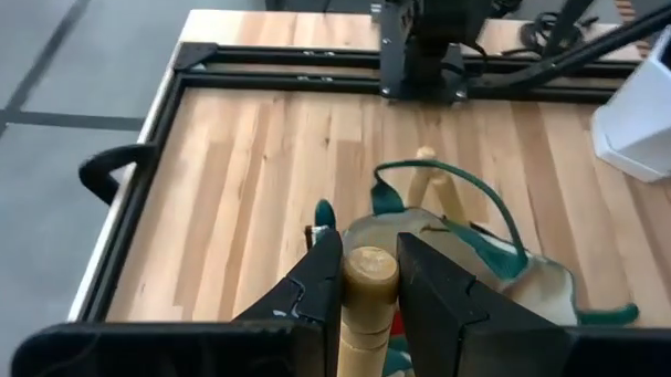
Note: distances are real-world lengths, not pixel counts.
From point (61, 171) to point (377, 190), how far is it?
1667mm

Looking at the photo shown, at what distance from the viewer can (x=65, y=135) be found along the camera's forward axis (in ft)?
5.15

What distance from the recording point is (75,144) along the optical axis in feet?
5.07

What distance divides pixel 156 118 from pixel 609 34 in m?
0.61

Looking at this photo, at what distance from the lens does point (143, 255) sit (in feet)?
1.41

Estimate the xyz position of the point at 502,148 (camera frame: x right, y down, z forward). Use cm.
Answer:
(23.4, -5.6, 50.0)

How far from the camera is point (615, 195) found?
0.46 meters

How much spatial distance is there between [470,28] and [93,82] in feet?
6.20

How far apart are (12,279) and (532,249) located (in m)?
1.64

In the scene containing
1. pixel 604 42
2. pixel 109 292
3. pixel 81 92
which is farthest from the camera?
pixel 81 92

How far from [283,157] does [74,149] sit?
148.2cm

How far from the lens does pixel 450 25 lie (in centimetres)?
43.0

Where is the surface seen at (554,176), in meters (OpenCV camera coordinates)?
(0.295, -0.016, 0.478)

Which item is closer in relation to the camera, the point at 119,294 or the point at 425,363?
the point at 425,363

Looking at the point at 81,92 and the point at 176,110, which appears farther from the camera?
the point at 81,92

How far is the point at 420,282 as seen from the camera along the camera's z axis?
0.266 feet

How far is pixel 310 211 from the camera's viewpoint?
0.46m

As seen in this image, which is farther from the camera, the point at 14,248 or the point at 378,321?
the point at 14,248

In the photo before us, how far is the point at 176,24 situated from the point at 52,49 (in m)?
0.63

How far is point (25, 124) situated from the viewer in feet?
5.26

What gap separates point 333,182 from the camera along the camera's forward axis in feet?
1.56

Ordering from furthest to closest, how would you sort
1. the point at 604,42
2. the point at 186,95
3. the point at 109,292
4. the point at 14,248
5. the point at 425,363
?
1. the point at 14,248
2. the point at 186,95
3. the point at 604,42
4. the point at 109,292
5. the point at 425,363

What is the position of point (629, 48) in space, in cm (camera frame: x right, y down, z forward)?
(47.4, -22.6, 57.3)
